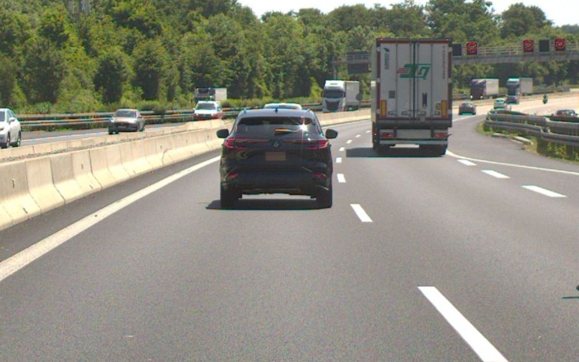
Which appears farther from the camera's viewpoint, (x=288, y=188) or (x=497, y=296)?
(x=288, y=188)

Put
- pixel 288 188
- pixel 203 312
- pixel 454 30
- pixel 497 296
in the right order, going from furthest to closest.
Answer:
pixel 454 30, pixel 288 188, pixel 497 296, pixel 203 312

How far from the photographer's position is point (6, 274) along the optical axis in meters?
20.5

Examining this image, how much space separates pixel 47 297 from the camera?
18.2 meters

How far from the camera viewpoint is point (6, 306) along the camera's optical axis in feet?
56.8

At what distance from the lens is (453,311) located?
55.9ft

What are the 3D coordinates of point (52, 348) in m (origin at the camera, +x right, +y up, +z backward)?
(-1.51, -1.06, -14.18)

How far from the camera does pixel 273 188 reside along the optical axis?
34.0 metres

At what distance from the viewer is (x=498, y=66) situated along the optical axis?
245 ft

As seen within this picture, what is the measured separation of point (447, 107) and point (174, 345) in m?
60.6

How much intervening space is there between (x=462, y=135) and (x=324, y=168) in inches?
1612

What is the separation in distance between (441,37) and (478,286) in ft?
182

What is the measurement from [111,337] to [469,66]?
60100mm

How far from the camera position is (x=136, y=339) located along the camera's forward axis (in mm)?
14973

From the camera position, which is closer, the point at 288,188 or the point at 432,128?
the point at 288,188

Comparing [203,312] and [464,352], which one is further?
[203,312]

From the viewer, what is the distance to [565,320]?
54.2ft

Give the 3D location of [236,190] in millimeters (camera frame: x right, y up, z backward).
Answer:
(-817, -147, -34275)

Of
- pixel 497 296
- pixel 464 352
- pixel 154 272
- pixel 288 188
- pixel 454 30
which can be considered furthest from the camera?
pixel 454 30

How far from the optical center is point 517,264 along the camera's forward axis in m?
22.4

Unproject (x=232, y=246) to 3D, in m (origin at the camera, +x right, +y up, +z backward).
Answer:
(-0.65, -0.73, -24.97)

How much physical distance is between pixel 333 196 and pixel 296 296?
644 inches

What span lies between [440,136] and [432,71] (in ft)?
7.22
